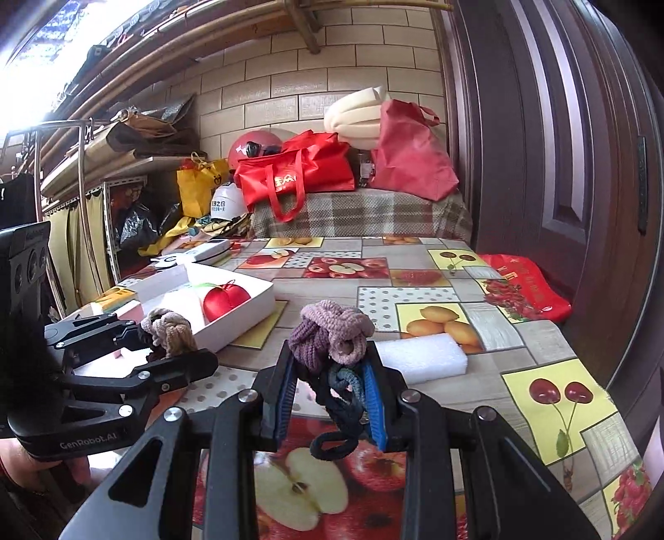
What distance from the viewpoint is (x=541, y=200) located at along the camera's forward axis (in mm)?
544

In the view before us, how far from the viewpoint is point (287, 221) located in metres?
0.830

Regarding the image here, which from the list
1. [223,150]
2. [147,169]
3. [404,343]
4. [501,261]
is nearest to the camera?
[404,343]

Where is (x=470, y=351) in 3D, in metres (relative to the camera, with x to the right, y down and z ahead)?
(0.160, 0.079, 0.251)

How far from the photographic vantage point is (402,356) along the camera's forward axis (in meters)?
0.229

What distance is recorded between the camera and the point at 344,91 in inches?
36.18

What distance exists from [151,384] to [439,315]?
331 millimetres

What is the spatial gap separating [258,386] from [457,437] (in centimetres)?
7.1

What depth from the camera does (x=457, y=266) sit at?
478 mm

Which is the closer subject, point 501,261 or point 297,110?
point 501,261

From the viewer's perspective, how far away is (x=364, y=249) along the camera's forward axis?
616 millimetres

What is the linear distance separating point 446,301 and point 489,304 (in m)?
0.071

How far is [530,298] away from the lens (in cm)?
51.8

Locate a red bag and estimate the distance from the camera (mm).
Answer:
(523, 286), 561 mm

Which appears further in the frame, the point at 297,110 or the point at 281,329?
the point at 297,110

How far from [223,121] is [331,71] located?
58.7 centimetres

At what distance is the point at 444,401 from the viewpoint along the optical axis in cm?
19.3

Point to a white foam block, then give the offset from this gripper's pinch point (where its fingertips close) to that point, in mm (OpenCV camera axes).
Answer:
(419, 353), offset (86, 33, 100)

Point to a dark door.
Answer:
(560, 165)

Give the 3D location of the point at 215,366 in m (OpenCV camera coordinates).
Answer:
(-0.069, 0.051, 0.138)
